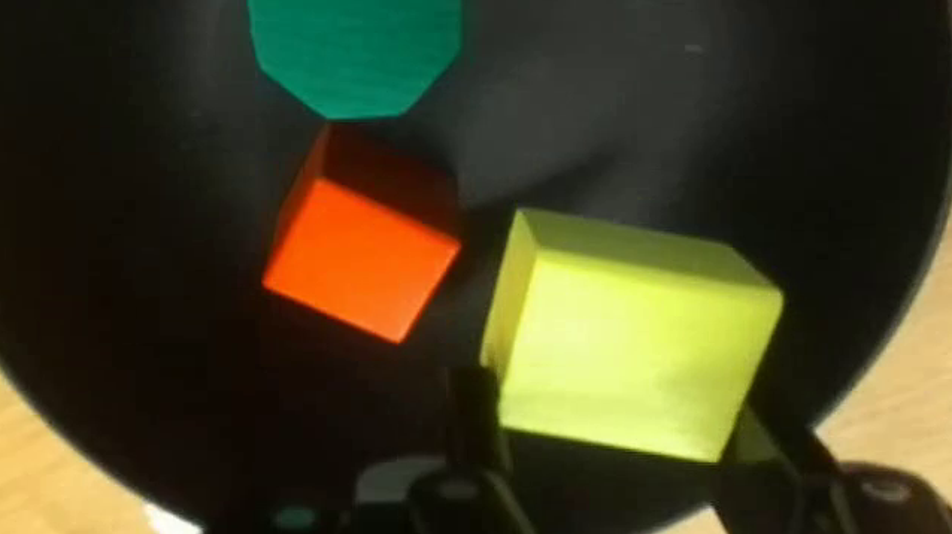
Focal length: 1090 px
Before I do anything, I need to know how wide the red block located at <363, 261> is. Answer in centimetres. 3.5
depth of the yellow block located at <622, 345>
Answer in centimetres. 15.3
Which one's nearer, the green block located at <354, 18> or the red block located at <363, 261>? green block
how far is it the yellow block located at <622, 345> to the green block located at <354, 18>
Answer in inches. 3.0
